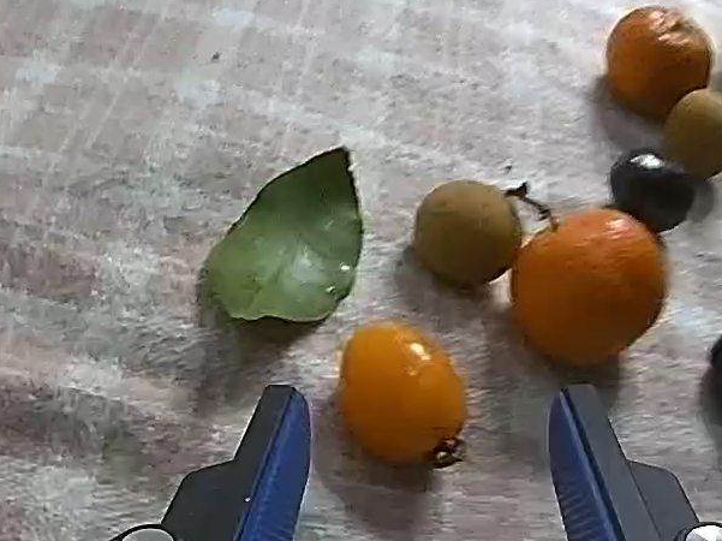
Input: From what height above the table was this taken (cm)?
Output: 13.8 cm
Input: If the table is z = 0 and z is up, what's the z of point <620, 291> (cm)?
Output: 2.6 cm
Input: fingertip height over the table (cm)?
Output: 2.2 cm
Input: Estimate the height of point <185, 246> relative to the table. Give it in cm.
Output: 0.0 cm
